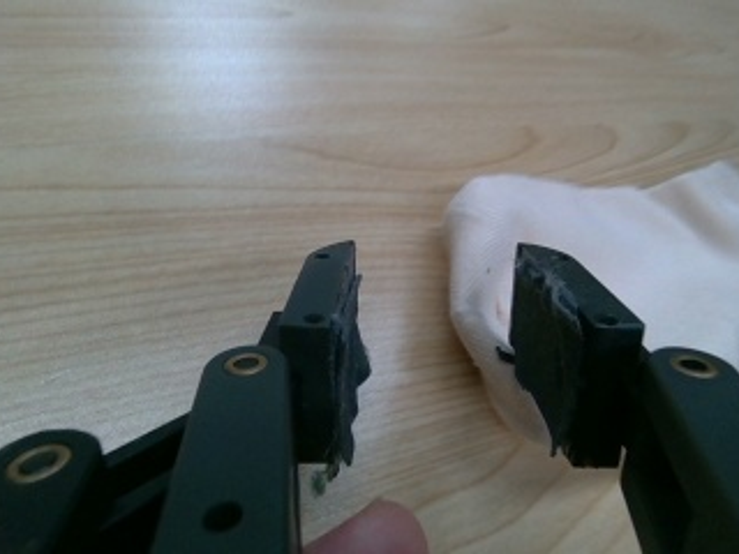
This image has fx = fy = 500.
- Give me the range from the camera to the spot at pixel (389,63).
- 173 millimeters
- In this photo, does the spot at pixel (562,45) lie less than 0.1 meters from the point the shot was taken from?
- No
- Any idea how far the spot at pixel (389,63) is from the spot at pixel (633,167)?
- 101 millimeters
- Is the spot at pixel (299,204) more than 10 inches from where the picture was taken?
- No
